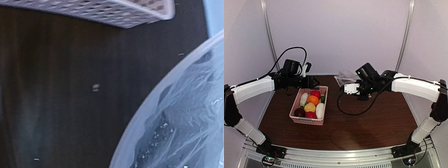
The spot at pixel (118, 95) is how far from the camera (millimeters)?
329 millimeters from the camera.
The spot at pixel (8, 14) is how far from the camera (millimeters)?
It's about 244 millimeters away.
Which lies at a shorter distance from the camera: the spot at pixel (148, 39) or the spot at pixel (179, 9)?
It looks like the spot at pixel (148, 39) is nearer.
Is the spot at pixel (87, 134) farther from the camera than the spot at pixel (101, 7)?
Yes.
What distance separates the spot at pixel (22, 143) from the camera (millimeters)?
The camera is 239 millimeters from the spot at pixel (22, 143).
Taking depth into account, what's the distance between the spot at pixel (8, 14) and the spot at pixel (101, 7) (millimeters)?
approx 118 millimeters
